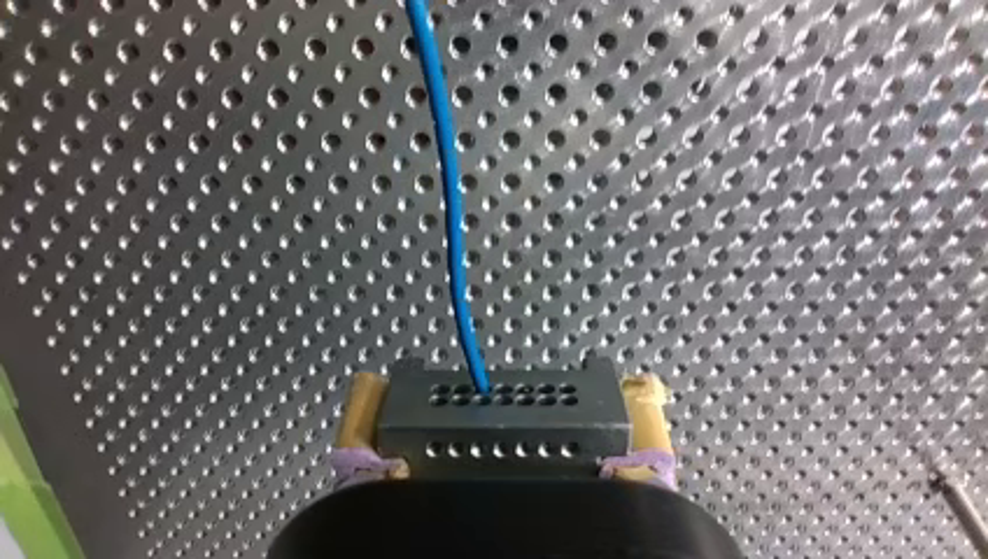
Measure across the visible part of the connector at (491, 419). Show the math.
True size: about 4.0 cm
Opposite edges: (376, 419), (625, 419)
Apparent size = 625 - 376 = 249 px
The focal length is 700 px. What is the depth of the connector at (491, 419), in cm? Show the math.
Depth = focal length * true size / apparent size = 700 * 4.0 / 249 = 11.2 cm
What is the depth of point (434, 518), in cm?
7.8
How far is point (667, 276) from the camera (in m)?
0.346
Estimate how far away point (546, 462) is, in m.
0.113
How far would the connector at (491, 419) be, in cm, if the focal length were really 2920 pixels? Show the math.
Depth = focal length * true size / apparent size = 2920 * 4.0 / 249 = 46.9 cm
